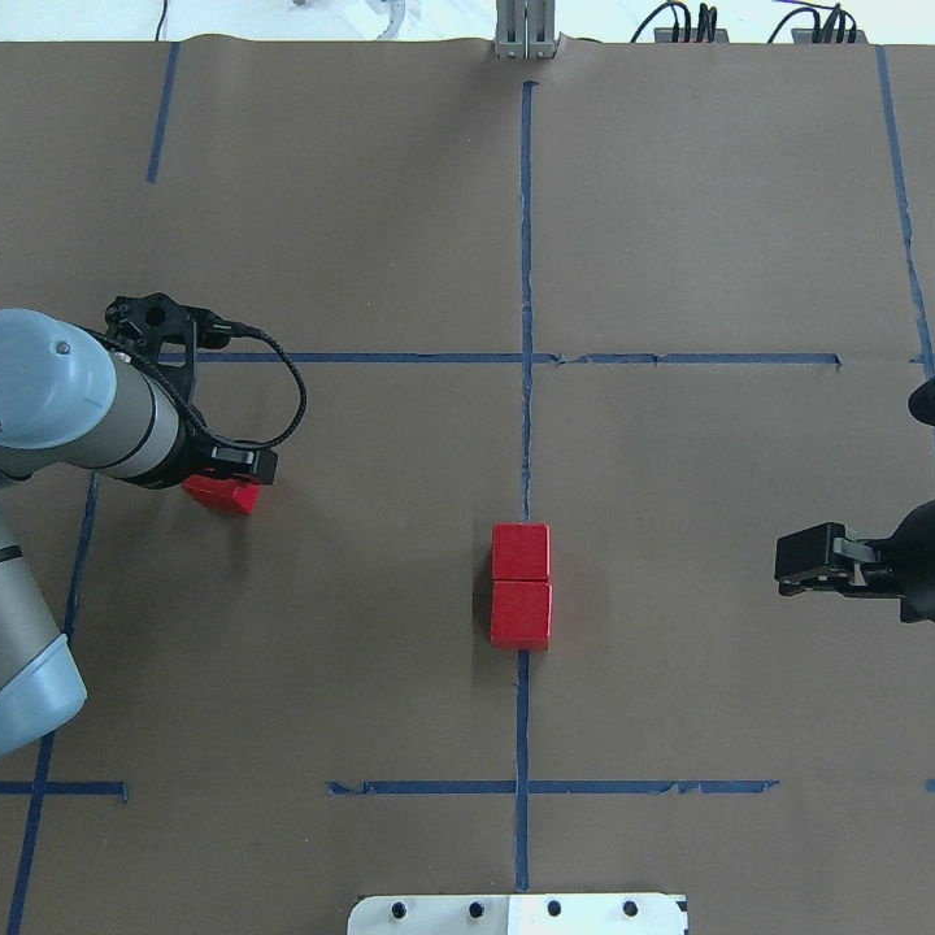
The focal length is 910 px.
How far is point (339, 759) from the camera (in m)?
0.764
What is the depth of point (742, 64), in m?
1.030
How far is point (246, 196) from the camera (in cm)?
96.3
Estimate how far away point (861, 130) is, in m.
0.997
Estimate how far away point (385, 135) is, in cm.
99.1
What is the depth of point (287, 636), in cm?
79.7
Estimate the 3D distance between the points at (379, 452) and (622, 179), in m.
0.397
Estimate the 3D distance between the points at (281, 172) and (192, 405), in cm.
43.4
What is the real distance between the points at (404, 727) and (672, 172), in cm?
63.2
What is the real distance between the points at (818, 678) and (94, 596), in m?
0.645
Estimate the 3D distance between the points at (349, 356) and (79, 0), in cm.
72.4
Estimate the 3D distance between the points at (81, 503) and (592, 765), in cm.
52.4
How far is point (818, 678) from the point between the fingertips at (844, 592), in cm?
18.9
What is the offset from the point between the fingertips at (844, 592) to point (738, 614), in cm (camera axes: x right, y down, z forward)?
-3.6, 4.5, 18.1
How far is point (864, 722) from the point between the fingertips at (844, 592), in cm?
20.6
